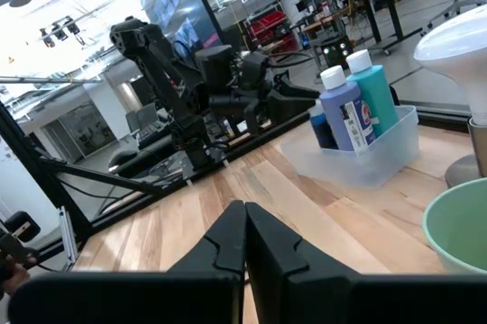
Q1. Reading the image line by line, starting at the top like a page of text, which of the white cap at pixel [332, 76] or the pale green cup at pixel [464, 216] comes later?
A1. the pale green cup

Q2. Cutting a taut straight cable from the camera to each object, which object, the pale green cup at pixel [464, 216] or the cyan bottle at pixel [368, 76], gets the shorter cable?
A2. the pale green cup

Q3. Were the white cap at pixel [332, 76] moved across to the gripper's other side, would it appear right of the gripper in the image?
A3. no

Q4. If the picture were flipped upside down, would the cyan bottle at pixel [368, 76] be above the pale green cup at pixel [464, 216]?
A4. no

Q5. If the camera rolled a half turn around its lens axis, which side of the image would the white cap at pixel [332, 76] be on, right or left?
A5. left

